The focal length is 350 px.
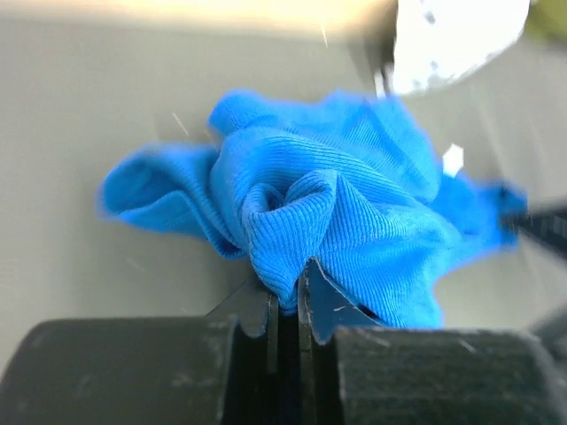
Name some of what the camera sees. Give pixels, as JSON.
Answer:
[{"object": "fabric", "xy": [328, 212]}]

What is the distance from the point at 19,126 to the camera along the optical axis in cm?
18.8

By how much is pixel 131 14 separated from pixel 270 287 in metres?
0.221

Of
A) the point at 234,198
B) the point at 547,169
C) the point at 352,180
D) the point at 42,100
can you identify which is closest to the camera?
the point at 234,198

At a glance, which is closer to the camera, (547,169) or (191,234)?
(191,234)

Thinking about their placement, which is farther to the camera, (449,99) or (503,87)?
(503,87)

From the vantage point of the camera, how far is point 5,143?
184 millimetres

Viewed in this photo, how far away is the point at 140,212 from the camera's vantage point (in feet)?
0.564

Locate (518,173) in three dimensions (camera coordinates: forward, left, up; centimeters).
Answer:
(37.3, -25.1, 4.3)

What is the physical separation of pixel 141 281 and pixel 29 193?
7.5 centimetres

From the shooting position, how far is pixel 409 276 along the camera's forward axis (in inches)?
6.16

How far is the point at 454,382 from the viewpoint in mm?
30

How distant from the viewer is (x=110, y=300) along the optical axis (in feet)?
0.617

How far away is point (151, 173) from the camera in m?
0.171

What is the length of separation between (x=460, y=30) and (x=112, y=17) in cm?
28.2

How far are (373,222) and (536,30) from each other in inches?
18.32

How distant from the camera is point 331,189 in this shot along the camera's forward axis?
123 millimetres

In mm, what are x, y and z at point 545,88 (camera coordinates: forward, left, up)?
(437, -329, 159)
